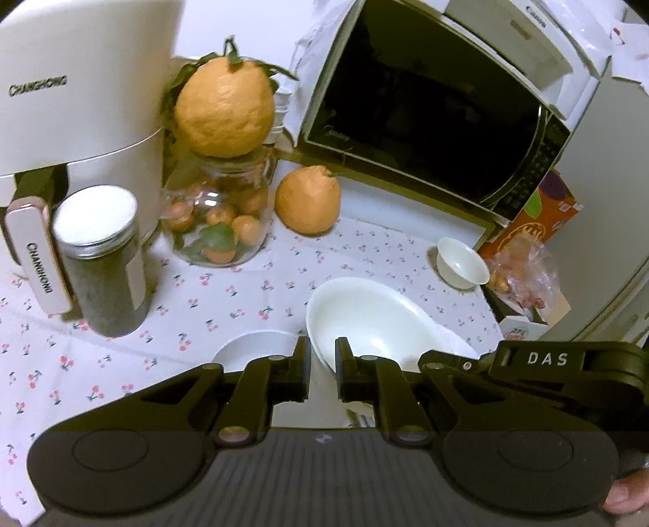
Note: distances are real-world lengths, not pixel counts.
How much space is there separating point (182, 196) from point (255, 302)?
137 millimetres

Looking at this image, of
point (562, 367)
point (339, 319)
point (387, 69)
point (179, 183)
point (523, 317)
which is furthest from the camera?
point (523, 317)

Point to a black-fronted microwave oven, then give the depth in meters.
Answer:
[430,110], 0.358 meters

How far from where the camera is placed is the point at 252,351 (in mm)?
268

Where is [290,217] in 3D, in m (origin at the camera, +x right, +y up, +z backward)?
(-0.045, 0.080, -0.414)

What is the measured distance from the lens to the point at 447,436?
5.5 cm

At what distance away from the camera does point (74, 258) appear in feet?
0.515

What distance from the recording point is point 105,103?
6.18 inches

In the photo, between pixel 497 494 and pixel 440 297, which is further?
pixel 440 297

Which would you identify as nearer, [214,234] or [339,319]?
[339,319]

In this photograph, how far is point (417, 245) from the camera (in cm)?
54.7

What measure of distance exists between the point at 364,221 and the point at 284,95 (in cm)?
26.9

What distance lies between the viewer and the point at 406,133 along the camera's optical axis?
386 millimetres

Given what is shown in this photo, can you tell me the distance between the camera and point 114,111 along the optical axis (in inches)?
6.63

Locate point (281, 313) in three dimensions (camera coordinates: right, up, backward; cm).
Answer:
(-4.5, -4.1, -32.5)

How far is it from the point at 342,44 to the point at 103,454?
41.5 cm

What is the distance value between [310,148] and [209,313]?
0.323 metres

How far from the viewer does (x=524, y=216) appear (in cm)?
64.7
